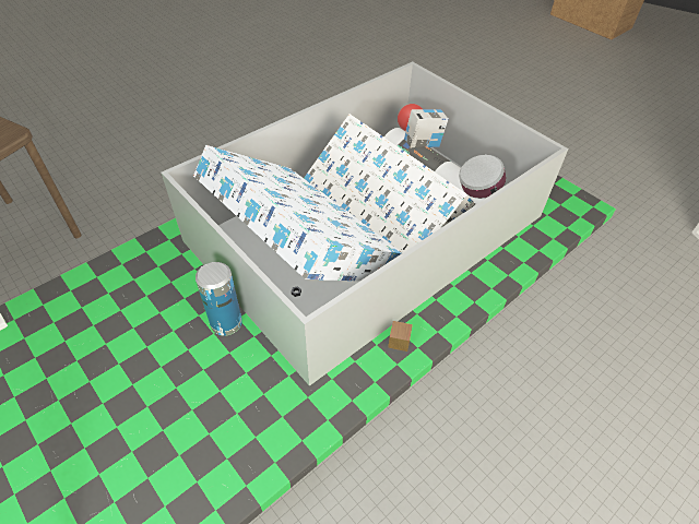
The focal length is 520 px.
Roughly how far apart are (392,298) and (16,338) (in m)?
0.62

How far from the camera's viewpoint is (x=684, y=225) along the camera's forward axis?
207.7 cm

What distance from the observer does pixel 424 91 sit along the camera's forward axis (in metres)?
1.15

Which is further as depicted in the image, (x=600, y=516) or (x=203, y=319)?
(x=600, y=516)

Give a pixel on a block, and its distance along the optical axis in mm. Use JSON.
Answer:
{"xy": [400, 335], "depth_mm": 841}

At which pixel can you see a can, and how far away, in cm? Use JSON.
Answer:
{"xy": [218, 298], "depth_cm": 79.2}

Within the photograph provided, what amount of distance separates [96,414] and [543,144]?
2.905ft

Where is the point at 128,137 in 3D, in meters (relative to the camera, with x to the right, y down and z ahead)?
(-1.008, -0.570, 2.381)

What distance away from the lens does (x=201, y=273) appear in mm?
786

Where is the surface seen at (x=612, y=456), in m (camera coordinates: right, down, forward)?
(0.734, 0.545, 1.461)

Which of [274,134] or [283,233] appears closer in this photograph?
[283,233]

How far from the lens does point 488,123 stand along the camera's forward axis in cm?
105.4

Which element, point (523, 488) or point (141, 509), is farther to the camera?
point (523, 488)

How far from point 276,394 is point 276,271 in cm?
24.6

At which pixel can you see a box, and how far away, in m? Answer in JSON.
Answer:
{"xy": [425, 128], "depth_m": 1.063}

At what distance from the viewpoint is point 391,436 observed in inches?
58.54

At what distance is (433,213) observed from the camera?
88.5 cm

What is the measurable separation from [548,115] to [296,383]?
7.352 ft

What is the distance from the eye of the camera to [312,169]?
1025 mm

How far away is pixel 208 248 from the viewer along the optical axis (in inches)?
34.90
